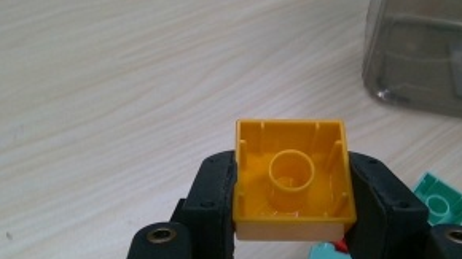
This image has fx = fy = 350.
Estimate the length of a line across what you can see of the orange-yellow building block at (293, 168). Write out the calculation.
True size ≈ 3.6 cm
Edges: (293, 121), (293, 239)
Size in pixels = 239 - 121 = 118 px
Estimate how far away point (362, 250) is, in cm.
8.5
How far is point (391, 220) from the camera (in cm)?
7.3
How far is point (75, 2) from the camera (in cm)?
33.7
